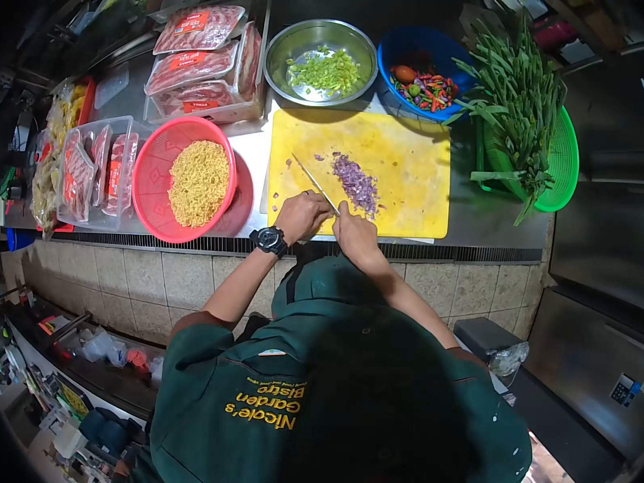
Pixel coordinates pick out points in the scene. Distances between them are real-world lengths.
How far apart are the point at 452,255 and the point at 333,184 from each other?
1.21 m

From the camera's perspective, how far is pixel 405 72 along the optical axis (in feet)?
1.57

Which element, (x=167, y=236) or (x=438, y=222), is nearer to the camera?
(x=167, y=236)

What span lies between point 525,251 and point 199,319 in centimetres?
209.5

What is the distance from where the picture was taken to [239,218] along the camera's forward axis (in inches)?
22.17

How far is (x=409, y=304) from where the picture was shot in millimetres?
405

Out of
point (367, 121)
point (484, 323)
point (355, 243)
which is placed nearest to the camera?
point (355, 243)

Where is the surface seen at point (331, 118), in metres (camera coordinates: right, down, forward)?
(0.019, -0.288, 0.528)

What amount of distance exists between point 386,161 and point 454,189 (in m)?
0.21

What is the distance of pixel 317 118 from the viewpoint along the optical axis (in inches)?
20.71

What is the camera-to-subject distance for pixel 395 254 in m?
1.42

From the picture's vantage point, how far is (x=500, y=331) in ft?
4.10

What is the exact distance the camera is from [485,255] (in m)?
1.43

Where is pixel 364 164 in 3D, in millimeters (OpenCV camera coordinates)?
(97, -177, 547)

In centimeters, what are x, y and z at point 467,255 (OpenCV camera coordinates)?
(95.1, 9.4, 141.9)

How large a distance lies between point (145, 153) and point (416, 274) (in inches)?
57.83

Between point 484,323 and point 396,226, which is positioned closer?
point 396,226

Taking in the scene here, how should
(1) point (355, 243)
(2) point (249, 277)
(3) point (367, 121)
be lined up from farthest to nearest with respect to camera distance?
(3) point (367, 121) > (1) point (355, 243) > (2) point (249, 277)

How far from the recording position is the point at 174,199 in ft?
1.68

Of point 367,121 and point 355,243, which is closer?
point 355,243

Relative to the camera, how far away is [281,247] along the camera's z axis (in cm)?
45.1

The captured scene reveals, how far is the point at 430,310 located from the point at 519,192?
35.3 cm

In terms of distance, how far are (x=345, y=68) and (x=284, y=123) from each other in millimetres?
211
